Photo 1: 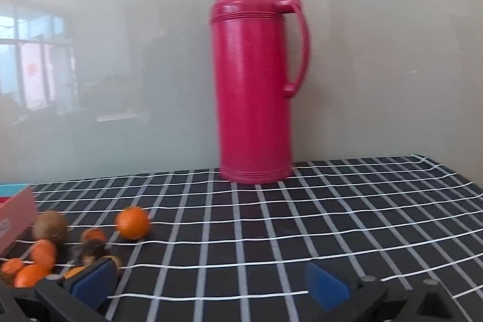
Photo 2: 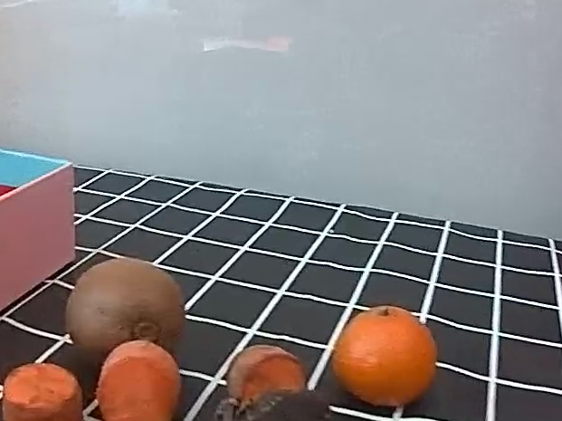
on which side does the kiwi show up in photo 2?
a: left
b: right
a
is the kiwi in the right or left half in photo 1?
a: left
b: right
a
